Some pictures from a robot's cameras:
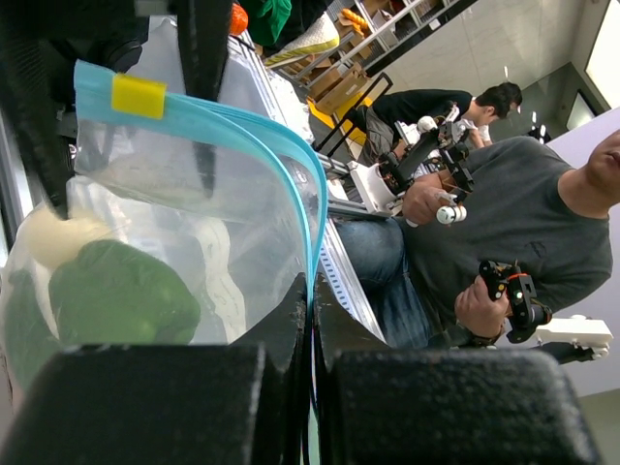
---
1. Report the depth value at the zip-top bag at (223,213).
Roughly 163 mm from the viewpoint.
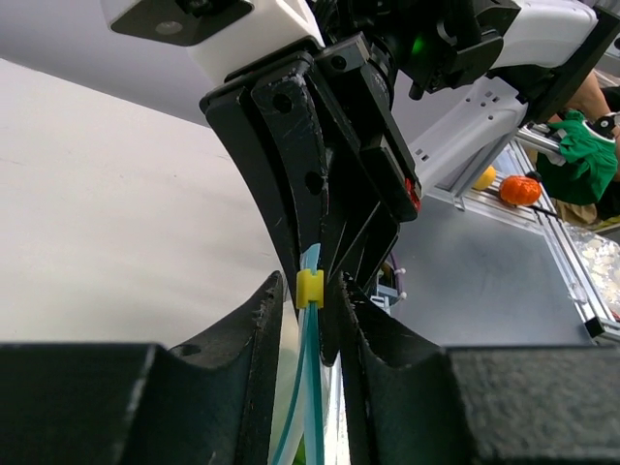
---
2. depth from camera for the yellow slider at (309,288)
Approximately 155 mm.
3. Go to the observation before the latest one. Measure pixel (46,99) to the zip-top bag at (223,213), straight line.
That's roughly 78 mm.
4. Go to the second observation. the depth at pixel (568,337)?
Pixel (568,337) sits about 607 mm away.
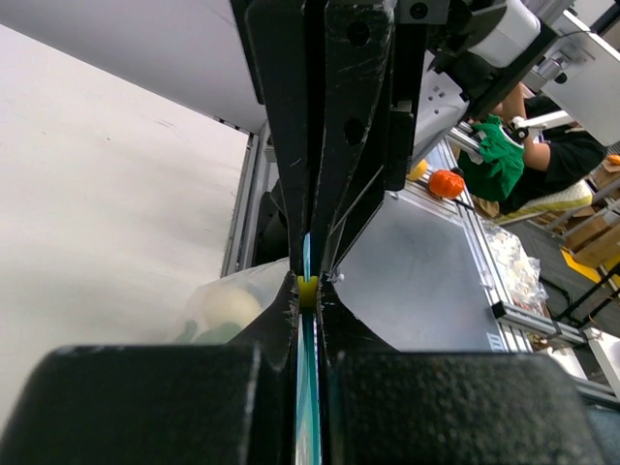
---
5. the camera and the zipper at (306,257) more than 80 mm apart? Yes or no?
Yes.
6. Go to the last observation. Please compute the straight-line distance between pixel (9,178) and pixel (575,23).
About 999 mm apart.
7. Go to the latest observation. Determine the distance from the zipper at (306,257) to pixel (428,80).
Best guess: 379 mm.
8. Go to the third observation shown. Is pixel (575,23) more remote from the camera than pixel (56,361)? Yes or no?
Yes.
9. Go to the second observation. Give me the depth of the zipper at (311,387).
Roughly 137 mm from the viewpoint.
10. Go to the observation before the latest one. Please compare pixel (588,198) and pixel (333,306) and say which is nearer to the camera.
Looks like pixel (333,306).
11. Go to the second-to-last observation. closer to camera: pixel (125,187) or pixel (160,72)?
Pixel (125,187), it seems.
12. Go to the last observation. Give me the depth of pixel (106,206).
The camera is 448 mm from pixel (106,206).
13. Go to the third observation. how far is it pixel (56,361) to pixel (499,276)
I get 910 mm.
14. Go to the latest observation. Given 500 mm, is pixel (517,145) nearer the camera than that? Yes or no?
No.
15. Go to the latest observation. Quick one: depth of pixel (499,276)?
830 mm, roughly.
